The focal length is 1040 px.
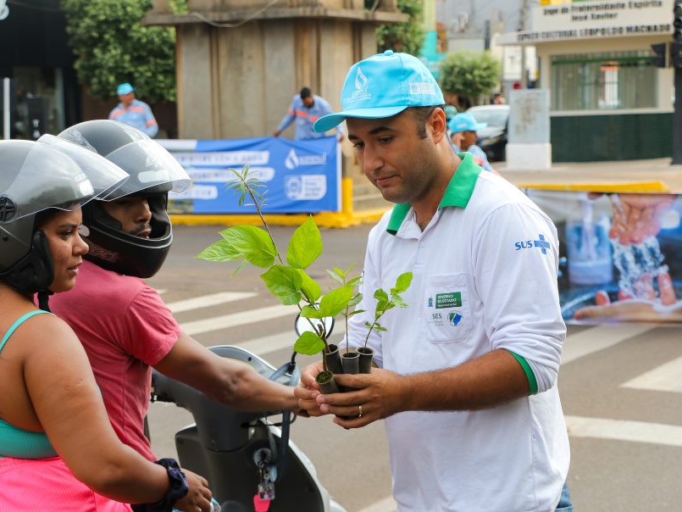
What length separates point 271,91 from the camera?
1875cm

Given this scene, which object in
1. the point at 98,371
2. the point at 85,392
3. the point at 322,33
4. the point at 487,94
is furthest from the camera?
the point at 487,94

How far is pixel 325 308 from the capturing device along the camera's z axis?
2.37 m

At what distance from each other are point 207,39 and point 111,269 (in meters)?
16.6

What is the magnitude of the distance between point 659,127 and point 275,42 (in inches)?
625

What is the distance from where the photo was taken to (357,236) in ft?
51.5

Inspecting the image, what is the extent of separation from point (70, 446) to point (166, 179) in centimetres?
105

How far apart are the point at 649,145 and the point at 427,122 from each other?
96.5 ft

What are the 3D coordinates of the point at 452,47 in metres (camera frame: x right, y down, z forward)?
(7.05, -13.16, 65.68)

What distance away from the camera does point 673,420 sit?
690 centimetres

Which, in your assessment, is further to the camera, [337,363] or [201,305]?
[201,305]

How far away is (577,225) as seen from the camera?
1023 cm

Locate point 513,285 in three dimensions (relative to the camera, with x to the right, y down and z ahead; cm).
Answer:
(41, 7, 249)

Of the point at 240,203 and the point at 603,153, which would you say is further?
the point at 603,153

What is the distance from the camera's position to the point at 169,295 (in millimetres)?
11744

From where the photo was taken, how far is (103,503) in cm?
251

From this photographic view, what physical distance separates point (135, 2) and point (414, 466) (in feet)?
107

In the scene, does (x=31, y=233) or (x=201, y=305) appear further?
(x=201, y=305)

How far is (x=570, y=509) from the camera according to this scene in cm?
283

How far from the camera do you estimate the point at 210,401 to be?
3585 mm

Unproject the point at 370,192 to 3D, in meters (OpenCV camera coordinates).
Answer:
(0.54, -1.15, 18.89)

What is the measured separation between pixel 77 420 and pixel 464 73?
152 feet

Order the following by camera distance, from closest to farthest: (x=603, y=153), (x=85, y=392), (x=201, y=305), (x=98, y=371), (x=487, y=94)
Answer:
1. (x=85, y=392)
2. (x=98, y=371)
3. (x=201, y=305)
4. (x=603, y=153)
5. (x=487, y=94)
